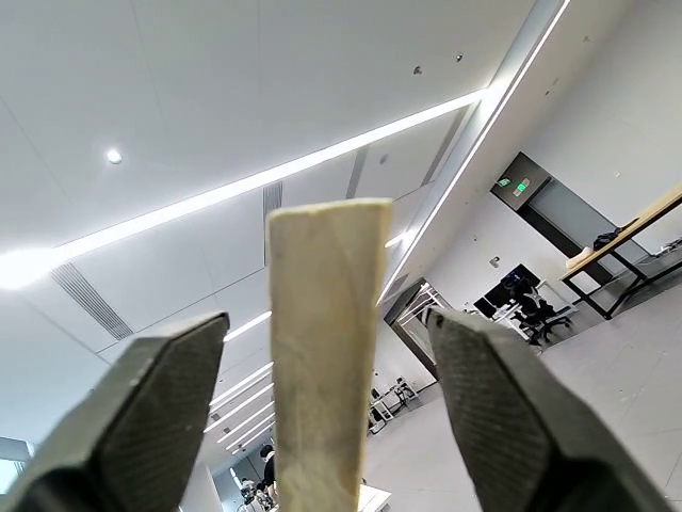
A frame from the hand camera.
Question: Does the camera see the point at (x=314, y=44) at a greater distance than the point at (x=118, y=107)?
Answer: yes

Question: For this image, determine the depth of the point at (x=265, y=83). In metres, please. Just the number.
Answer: 1.80

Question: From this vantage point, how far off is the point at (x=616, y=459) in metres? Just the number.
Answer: 0.05

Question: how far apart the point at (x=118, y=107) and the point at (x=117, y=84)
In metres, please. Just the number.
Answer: 0.10

